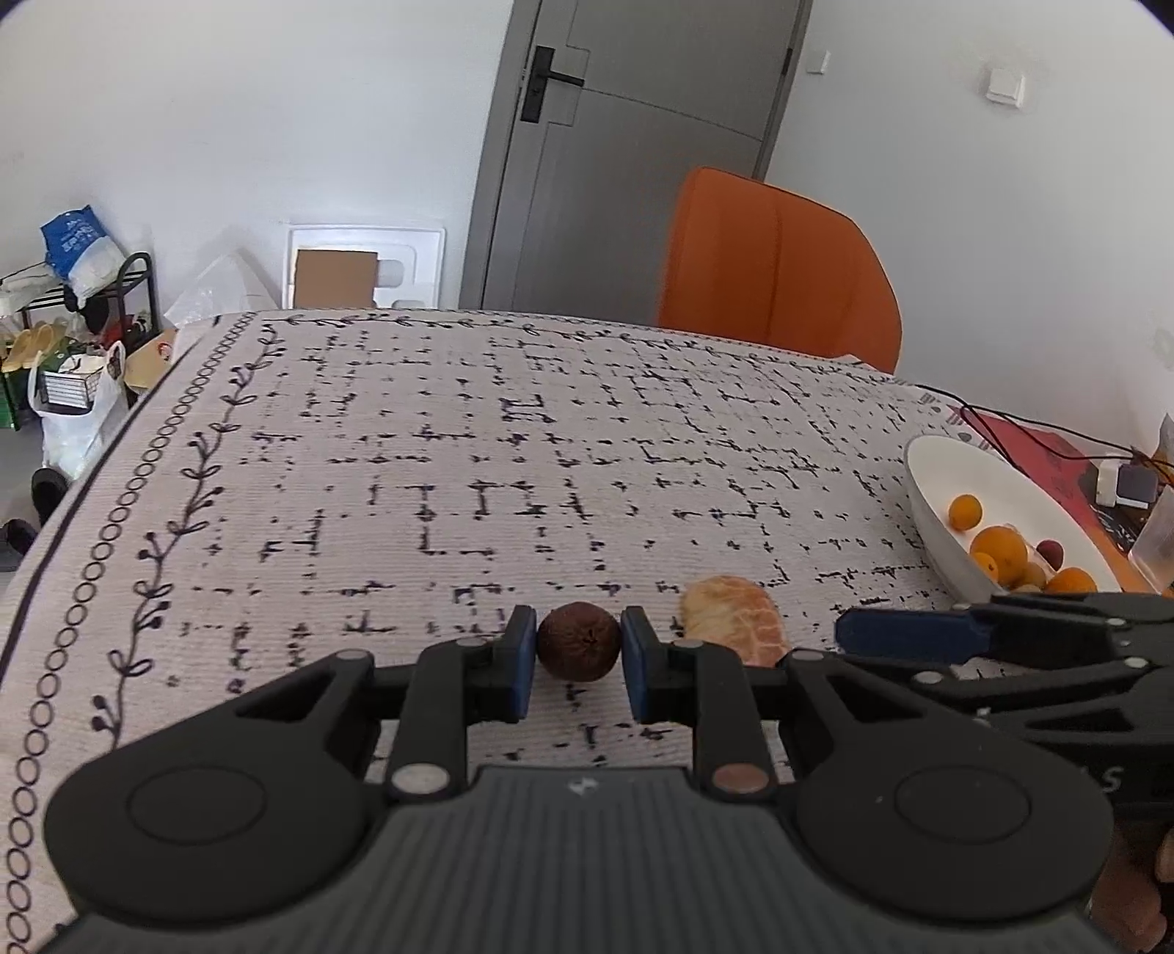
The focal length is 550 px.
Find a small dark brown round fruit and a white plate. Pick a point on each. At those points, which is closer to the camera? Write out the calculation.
Small dark brown round fruit: pixel (580, 634), depth ≈ 13.6 cm
White plate: pixel (943, 468), depth ≈ 31.9 cm
Compare the depths: 13.6 < 31.9
Closer: small dark brown round fruit
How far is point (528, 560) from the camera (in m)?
0.208
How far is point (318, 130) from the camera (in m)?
1.136
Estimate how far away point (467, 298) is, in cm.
156.3
